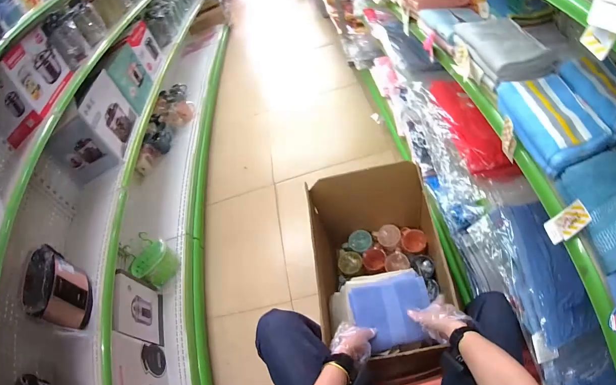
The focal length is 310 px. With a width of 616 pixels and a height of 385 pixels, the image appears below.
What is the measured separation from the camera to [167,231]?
1.335 meters

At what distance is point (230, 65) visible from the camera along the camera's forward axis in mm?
2568

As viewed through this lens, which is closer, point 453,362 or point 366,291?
point 453,362

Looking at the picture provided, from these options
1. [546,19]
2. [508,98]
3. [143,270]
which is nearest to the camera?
[508,98]

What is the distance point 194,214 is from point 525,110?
4.563ft

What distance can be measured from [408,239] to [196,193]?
1042mm

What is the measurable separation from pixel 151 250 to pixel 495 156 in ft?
4.169

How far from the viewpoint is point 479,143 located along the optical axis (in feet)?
2.504

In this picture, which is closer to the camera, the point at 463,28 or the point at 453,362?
the point at 453,362

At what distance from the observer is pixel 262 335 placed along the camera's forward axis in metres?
0.611

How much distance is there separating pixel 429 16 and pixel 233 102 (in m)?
1.746

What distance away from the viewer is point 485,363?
355 millimetres

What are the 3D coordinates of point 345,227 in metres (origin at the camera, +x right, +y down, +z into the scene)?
(0.136, 0.127, 1.120)

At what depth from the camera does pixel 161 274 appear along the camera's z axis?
1.138m

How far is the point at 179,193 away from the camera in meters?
1.461

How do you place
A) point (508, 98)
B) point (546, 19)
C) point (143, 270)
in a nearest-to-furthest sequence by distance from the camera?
point (508, 98) < point (546, 19) < point (143, 270)

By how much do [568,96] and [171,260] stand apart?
1.349 metres

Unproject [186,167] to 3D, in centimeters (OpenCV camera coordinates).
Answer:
(-65.6, -13.4, 157.9)

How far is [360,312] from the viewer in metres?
0.684

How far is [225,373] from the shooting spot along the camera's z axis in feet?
3.488

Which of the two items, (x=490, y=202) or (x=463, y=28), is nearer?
(x=463, y=28)

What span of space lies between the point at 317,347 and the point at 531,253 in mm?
508

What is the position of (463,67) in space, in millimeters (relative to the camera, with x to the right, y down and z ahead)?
(318, -266, 558)
